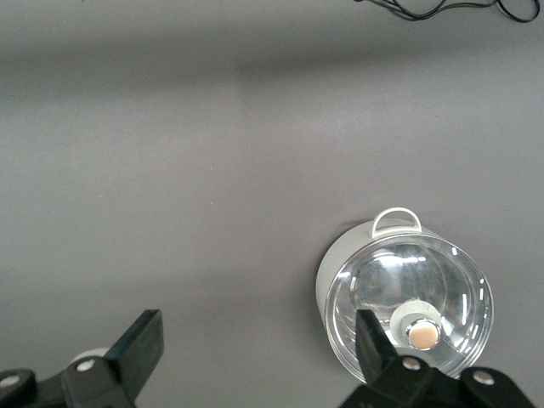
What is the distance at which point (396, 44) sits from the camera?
1.816 feet

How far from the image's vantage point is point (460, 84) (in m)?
0.557

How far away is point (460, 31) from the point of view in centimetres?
54.8

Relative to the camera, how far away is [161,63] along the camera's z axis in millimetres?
570

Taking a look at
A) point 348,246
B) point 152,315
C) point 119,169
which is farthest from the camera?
point 119,169

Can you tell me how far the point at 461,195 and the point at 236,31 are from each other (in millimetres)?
484

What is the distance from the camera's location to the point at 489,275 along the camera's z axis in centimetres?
59.2

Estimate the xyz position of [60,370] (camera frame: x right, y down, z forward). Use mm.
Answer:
(-419, 324, 639)

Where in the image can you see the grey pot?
(404, 297)

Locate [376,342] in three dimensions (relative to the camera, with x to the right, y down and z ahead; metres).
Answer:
(0.037, 0.050, 0.119)

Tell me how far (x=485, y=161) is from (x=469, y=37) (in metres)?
0.211

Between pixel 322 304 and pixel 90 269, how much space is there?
1.426ft

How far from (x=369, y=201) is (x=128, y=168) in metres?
0.436

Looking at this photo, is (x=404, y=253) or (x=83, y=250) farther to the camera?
(x=83, y=250)

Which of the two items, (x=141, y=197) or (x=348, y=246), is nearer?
(x=348, y=246)

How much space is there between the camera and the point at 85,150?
59.1 cm

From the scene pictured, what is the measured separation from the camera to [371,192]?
58.3 centimetres

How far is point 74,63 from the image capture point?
0.574 m
